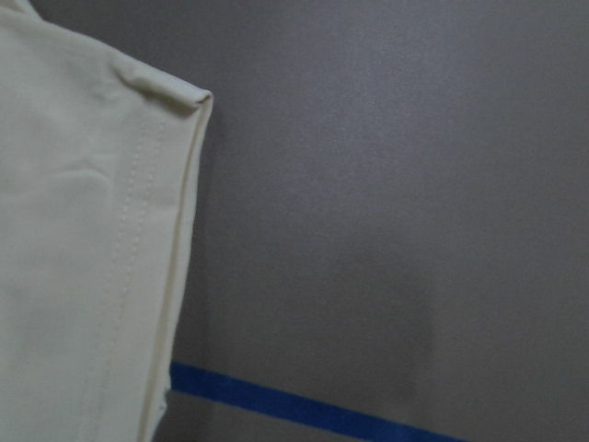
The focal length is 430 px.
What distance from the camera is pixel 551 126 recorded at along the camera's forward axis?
21.1cm

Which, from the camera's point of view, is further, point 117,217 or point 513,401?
point 513,401

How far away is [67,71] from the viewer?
15.4 centimetres

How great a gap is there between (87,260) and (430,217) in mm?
140

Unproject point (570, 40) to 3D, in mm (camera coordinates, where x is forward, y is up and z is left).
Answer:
(221, 94, -143)

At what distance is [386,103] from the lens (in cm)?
19.3

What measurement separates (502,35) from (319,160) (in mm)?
118

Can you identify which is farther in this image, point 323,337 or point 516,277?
point 516,277

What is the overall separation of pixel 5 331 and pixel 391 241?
0.483ft

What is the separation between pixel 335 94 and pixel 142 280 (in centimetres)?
11.2

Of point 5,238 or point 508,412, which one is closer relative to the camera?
point 5,238

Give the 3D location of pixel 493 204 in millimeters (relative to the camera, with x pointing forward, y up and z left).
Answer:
(198, 7, -92)

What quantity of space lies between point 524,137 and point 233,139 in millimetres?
141

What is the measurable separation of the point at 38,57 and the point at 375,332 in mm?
165

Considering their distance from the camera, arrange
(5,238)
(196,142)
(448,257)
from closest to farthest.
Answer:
(5,238)
(196,142)
(448,257)

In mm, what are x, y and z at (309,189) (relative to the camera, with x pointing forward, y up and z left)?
(179, 13, -6)

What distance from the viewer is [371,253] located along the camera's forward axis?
0.181 metres

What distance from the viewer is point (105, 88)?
160mm

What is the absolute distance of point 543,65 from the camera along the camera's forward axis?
0.215 meters

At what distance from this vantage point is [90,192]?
0.502 ft

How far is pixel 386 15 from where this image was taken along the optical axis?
0.199 m

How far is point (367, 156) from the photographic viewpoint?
0.187 meters

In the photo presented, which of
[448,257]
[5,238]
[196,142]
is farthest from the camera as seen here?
[448,257]
